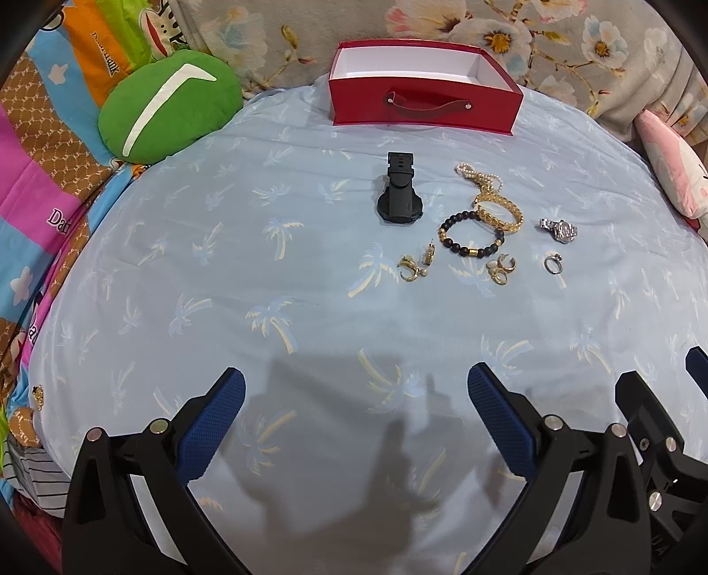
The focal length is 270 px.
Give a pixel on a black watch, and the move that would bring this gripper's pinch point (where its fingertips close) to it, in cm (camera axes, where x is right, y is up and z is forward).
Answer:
[400,192], offset (4.5, 12.6, 11.8)

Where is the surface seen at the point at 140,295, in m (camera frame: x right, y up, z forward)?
(-0.233, -0.009, 0.232)

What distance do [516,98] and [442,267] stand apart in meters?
0.361

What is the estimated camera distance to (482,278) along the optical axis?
212 mm

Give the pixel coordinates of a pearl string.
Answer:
(475,173)

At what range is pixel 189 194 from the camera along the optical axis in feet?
1.085

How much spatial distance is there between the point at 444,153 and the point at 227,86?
1.791ft

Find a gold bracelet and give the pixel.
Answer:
(500, 211)

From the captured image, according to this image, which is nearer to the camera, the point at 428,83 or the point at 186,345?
the point at 186,345

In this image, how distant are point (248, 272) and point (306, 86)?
51.0 cm

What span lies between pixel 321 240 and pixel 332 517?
0.737ft

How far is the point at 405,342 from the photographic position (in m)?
0.188

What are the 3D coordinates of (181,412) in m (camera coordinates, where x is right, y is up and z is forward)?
(-0.058, -0.042, 0.071)

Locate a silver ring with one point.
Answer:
[552, 264]

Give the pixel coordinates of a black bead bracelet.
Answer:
(471, 239)

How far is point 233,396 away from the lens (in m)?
0.097

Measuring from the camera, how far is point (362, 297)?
212 millimetres

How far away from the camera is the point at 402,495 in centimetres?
12.9

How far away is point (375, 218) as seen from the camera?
26.1cm

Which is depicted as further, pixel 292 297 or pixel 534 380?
pixel 292 297

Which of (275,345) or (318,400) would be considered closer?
(318,400)

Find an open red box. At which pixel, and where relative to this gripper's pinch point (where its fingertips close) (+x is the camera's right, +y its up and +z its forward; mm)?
(424,104), offset (114, 330, 227)

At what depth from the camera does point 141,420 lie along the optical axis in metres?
0.158
